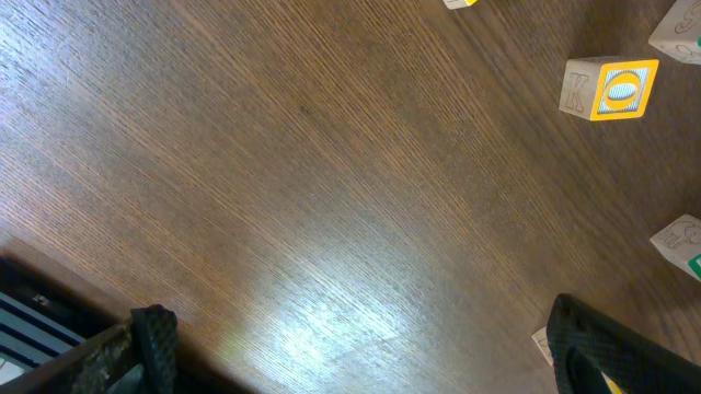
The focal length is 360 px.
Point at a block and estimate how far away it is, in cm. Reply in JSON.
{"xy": [607, 83], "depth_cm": 18.7}
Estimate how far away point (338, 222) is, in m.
0.250
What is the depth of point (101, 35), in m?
0.194
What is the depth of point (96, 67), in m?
0.201
